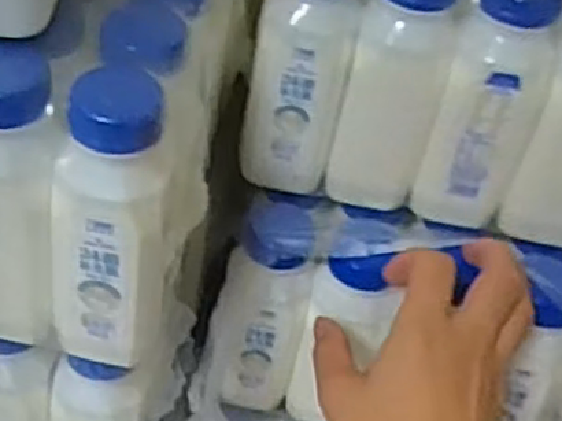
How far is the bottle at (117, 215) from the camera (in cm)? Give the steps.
Edges: (113, 65), (102, 364)
Real size: about 13.4 cm
Apparent size = sqrt((113 - 102)^2 + (364 - 65)^2) = 299 px
Focal length: about 930 px
Distance from the camera = focal length * real size / apparent size = 930 * 13.4 / 299 = 41.7 cm
